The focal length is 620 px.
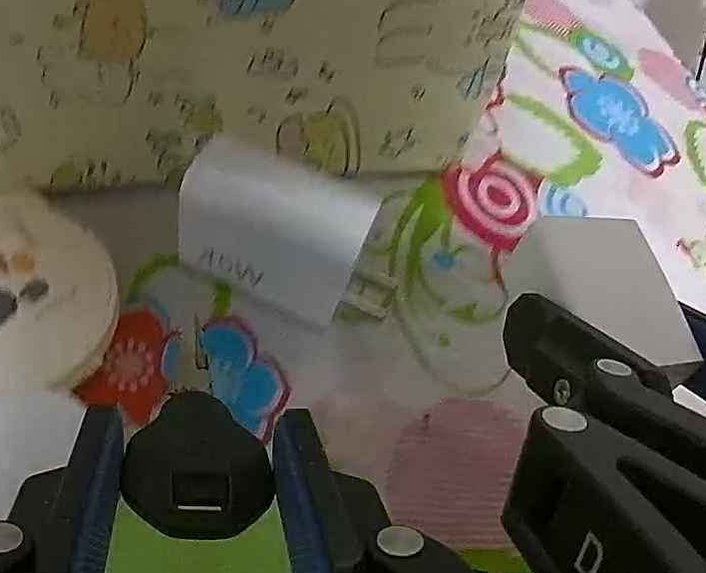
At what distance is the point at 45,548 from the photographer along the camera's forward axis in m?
0.068

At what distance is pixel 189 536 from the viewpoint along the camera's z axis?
0.353 feet

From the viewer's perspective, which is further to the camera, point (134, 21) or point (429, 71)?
point (429, 71)

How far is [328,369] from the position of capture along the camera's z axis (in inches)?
7.86

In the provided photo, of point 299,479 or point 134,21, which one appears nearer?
point 299,479

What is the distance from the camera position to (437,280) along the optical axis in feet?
0.754

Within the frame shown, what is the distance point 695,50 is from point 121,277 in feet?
3.269

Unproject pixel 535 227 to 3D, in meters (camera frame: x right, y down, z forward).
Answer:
(0.047, -0.014, 0.152)

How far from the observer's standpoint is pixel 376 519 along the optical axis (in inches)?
3.35

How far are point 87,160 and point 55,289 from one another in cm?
4.8

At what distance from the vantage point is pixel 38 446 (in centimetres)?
14.7

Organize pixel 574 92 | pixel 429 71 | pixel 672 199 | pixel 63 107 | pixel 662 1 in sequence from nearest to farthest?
1. pixel 63 107
2. pixel 429 71
3. pixel 672 199
4. pixel 574 92
5. pixel 662 1

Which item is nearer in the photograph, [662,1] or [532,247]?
[532,247]

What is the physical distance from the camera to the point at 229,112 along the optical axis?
0.628 feet

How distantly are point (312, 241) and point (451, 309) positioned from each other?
7.3cm

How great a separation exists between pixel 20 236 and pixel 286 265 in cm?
9.3

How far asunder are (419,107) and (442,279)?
64 mm

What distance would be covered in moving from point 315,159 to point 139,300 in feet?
0.270

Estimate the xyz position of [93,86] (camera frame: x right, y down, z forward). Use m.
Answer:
(-0.076, -0.061, 0.166)

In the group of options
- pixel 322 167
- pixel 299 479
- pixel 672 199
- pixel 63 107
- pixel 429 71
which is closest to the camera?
pixel 299 479

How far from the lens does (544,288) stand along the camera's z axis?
146 millimetres

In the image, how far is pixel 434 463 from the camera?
0.192m

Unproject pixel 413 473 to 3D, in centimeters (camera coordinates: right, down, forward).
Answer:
(2.1, 5.8, 18.8)
